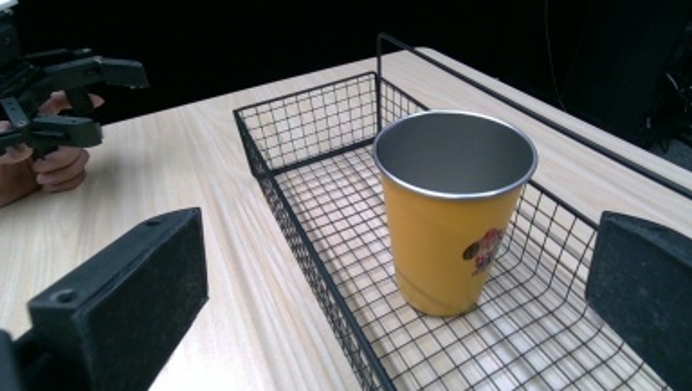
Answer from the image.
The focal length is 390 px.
Query: For this image, determine the depth of the spot at pixel (478, 283).
Result: 0.236 m, roughly.
Query: Relative to the camera, is the spot at pixel (191, 159) farther off than the spot at pixel (563, 163)? Yes or no?
Result: Yes
Query: If you stretched a string from the spot at pixel (191, 159) straight to the spot at pixel (393, 145), how long would it be?
Result: Around 0.281 m.
Query: The spot at pixel (366, 236) — depth?
Result: It's about 0.324 m away.
Query: Depth ordering question: the spot at pixel (610, 372) in front of the spot at pixel (154, 190) relative to the camera? Yes or no?
Result: Yes
Query: If I'm looking through this camera, how far away is the spot at pixel (393, 145)?
Result: The spot at pixel (393, 145) sits about 0.240 m away.
Query: Estimate the real-world distance between the spot at pixel (610, 372) and the spot at pixel (563, 163).
Result: About 0.217 m apart.
Query: Measure the spot at pixel (478, 283) to the spot at pixel (154, 190), straight line.
Result: Estimated: 0.324 m.
